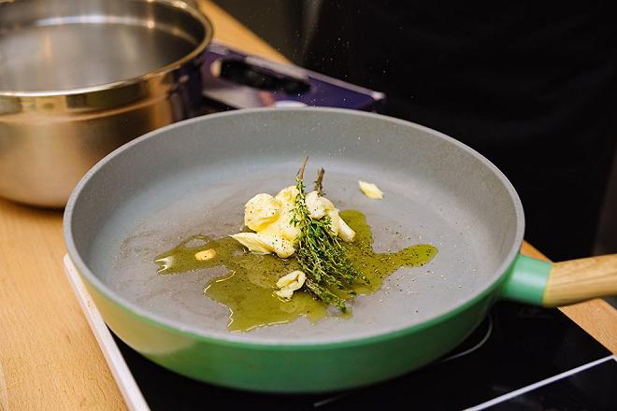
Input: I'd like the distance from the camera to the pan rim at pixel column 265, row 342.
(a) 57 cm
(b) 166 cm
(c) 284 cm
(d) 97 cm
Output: a
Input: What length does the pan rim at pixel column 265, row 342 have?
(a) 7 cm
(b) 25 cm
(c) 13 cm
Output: b
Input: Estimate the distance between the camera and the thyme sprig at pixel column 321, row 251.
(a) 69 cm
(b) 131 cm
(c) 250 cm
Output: a
